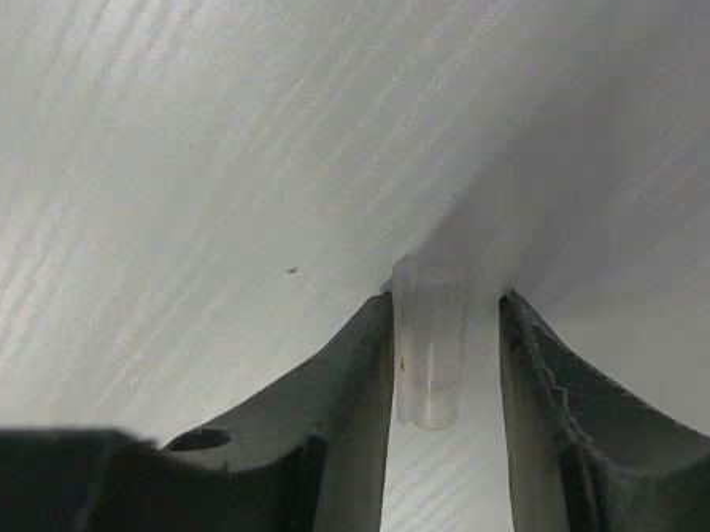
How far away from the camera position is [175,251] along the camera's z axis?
15.3 cm

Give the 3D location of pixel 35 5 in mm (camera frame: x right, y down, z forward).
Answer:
(-57, -47, 131)

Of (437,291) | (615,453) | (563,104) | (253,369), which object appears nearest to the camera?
(615,453)

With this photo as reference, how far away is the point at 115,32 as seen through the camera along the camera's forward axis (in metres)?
0.131

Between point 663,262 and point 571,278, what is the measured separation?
20 mm

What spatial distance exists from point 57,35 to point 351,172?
5.9 centimetres

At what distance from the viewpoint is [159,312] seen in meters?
0.162

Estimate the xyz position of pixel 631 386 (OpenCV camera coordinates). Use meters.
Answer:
(0.065, 0.028, 0.155)

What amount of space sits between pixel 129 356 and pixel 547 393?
0.368ft

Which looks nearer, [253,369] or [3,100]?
[3,100]

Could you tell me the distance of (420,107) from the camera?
129mm

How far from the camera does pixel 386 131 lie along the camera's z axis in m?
0.132

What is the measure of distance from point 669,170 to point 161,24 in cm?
10.0

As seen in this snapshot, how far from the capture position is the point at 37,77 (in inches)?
5.43

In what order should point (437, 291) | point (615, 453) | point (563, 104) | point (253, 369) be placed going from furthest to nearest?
point (253, 369)
point (437, 291)
point (563, 104)
point (615, 453)

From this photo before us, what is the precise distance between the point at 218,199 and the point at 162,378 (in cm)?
5.1

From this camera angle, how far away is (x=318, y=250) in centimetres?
14.8

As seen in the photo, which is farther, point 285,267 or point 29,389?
point 29,389

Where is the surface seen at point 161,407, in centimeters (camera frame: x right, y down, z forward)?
(-4.6, 3.4, 17.7)

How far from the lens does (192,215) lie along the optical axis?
5.84 inches

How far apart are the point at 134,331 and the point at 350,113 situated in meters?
0.074

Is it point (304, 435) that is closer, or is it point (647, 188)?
point (304, 435)

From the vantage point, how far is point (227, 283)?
0.156 metres
